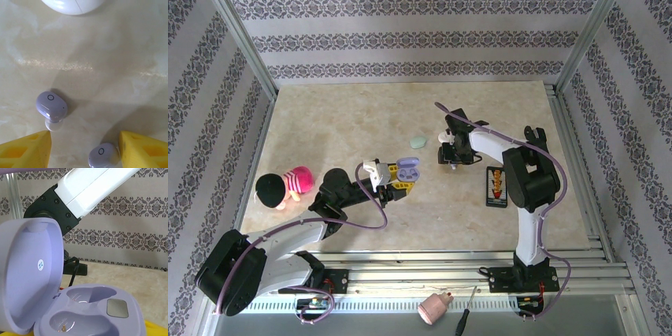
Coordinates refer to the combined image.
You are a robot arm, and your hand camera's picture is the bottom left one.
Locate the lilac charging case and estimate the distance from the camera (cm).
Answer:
[90, 329], 6.6 cm

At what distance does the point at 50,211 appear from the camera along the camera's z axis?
239mm

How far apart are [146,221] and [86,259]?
305mm

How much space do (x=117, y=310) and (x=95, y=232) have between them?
0.691 metres

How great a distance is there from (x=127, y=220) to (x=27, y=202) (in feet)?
1.463

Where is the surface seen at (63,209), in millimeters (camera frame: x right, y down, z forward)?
(-27, -56, 239)

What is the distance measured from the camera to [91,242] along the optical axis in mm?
775

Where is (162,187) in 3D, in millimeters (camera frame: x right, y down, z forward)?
(267, -219, 609)

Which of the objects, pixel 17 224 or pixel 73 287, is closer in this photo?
pixel 17 224

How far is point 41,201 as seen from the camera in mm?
234

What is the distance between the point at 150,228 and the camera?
2.193ft

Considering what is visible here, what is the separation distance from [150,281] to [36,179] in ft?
1.967

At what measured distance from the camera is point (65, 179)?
0.752 ft

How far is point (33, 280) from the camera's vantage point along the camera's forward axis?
84 mm

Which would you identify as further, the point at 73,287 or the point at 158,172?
the point at 158,172

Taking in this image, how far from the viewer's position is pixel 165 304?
44.9 centimetres

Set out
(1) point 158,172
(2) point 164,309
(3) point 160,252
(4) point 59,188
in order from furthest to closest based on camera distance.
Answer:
(3) point 160,252, (1) point 158,172, (2) point 164,309, (4) point 59,188

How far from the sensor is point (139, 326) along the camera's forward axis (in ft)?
0.201
